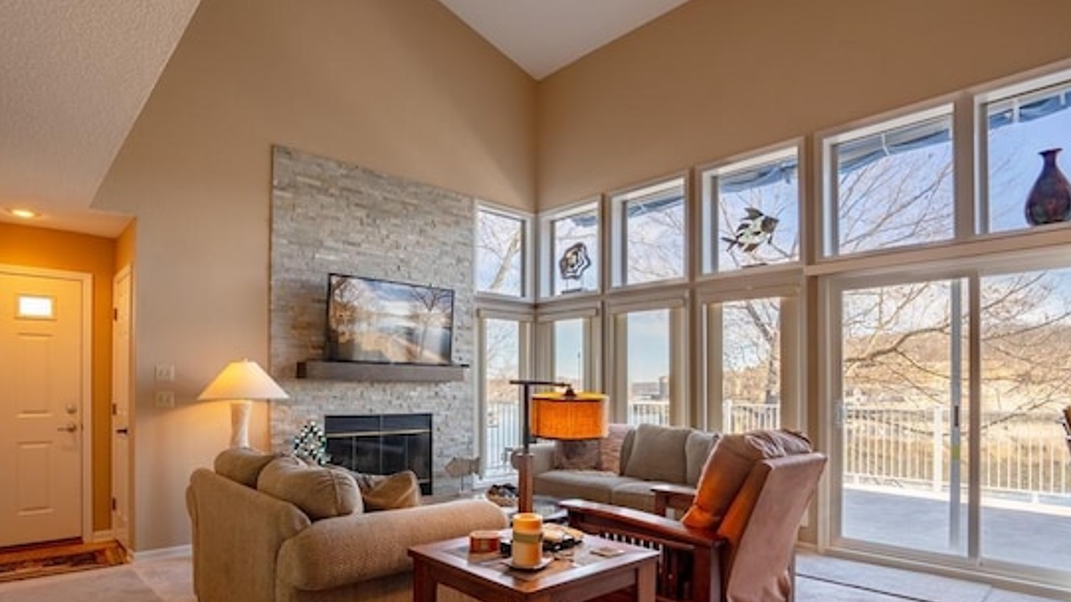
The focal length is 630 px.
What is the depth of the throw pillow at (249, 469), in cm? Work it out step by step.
Opposite edges: (214, 471), (278, 454)
Physical size ~ 30.8 cm
Apparent size = sqrt((278 - 214)**2 + (471 - 454)**2) = 66 px
Depth = focal length * physical size / apparent size = 630 * 30.8 / 66 = 294.0 cm
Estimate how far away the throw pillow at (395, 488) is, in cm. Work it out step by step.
Opposite edges: (362, 500), (419, 486)
Physical size ~ 24.6 cm
Apparent size = sqrt((419 - 362)**2 + (500 - 486)**2) = 59 px
Depth = focal length * physical size / apparent size = 630 * 24.6 / 59 = 262.7 cm
